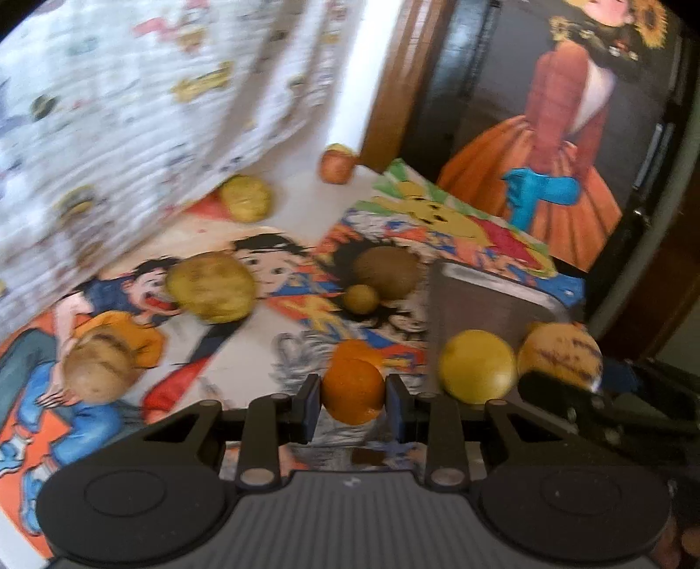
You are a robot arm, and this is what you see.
What gripper opening do I need for the small brown ball at x=361, y=299? I need it in cm. Round it. Spell it out.
Three centimetres.
Pick the farther one: the small brown ball at x=361, y=299 or the orange at x=351, y=348.
The small brown ball.
What's the 3D distance the lemon at x=477, y=364 to the small brown ball at x=361, y=299? I need it in cm. Round it. Spell it out.
Eleven centimetres.
What is the Euclidean distance between the tray at x=467, y=297 and the orange at x=351, y=348? I need it in cm. Round it. Spell it out.
Twenty centimetres.
farther from camera: the tray at x=467, y=297 or the lemon at x=477, y=364?
The tray.
